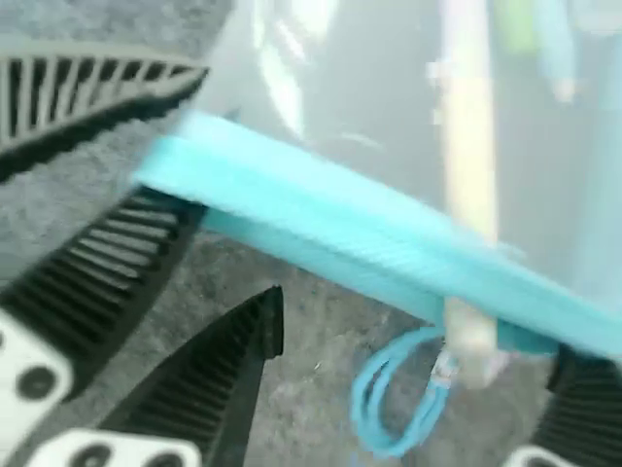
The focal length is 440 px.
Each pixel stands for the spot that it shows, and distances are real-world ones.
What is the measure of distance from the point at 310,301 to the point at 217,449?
124 millimetres

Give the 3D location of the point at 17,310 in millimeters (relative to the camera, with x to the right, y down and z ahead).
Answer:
(-50, 13, 73)

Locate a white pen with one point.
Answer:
(466,196)

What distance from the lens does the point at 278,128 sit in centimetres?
17.3

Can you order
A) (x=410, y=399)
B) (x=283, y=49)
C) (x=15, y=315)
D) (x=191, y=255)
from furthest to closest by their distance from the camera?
(x=410, y=399)
(x=191, y=255)
(x=283, y=49)
(x=15, y=315)

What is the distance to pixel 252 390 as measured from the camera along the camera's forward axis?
103 millimetres

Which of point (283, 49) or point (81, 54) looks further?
point (283, 49)

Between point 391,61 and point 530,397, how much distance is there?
0.575 ft

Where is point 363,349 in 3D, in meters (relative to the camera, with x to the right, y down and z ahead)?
(0.021, 0.055, 0.207)

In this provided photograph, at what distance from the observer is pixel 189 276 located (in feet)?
0.632

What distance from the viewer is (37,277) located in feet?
0.253

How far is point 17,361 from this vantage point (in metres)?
0.068

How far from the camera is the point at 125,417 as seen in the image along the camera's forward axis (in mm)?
75

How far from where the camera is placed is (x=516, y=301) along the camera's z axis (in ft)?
0.319

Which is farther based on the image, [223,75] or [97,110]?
[223,75]

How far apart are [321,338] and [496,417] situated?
0.100 metres

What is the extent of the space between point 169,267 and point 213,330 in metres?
0.021

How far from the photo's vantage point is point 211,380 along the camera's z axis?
91 millimetres
